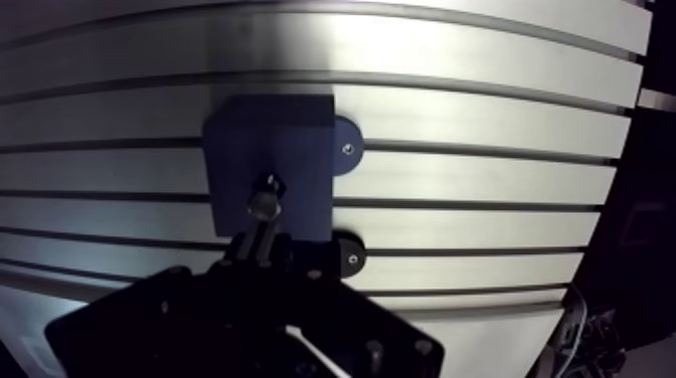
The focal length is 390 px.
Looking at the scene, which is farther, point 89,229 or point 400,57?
point 89,229

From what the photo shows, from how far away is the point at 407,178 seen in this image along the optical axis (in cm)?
29.7

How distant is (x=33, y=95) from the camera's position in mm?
256

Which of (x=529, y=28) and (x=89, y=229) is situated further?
(x=89, y=229)

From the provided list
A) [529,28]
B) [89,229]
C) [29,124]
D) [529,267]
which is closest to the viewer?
[529,28]

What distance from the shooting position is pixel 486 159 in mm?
288

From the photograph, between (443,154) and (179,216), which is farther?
(179,216)

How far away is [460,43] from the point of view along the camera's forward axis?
0.797 feet

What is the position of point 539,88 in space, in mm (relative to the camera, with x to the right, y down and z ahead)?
(158, -85, 257)

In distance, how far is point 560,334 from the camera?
389mm

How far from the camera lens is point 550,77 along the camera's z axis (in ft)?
0.826

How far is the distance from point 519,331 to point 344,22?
0.362 meters

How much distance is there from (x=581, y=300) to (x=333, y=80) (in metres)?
0.376

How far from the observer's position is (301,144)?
208 mm

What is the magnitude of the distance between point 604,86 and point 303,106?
0.246m

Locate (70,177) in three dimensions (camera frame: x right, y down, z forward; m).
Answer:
(-0.241, -0.020, 0.293)

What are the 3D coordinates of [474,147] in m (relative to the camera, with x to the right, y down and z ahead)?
(0.111, -0.041, 0.290)

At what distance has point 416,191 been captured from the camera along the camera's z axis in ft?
0.993

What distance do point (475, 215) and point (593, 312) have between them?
2056 millimetres

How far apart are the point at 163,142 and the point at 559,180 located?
0.336 metres

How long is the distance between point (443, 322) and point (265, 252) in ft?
0.908

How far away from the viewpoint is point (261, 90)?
0.857ft

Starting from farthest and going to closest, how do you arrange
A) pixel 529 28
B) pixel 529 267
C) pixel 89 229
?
pixel 529 267 → pixel 89 229 → pixel 529 28
